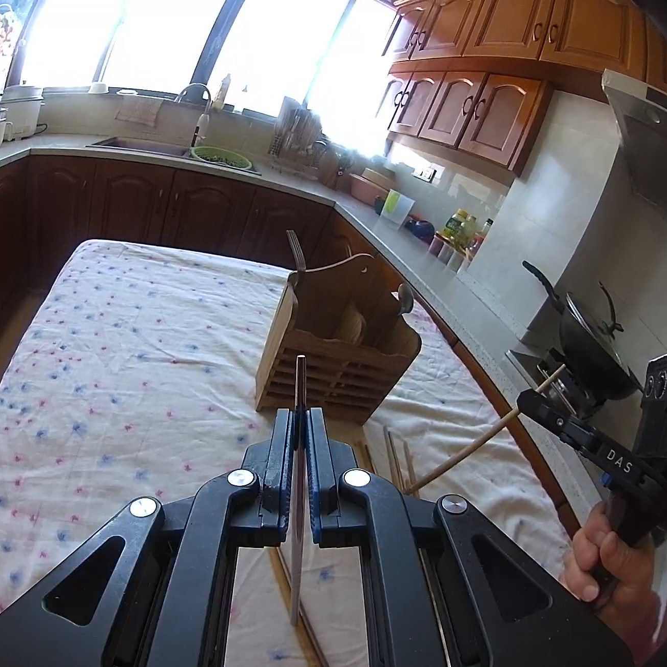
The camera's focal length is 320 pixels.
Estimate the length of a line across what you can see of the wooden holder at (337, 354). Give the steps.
Real size ≈ 18.5 cm
Edges: (326, 415), (362, 253)
Size in pixels = √((362 - 326)² + (415 - 253)²) = 166 px
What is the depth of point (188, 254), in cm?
55.3
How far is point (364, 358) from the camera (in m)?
0.312
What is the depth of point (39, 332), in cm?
29.6
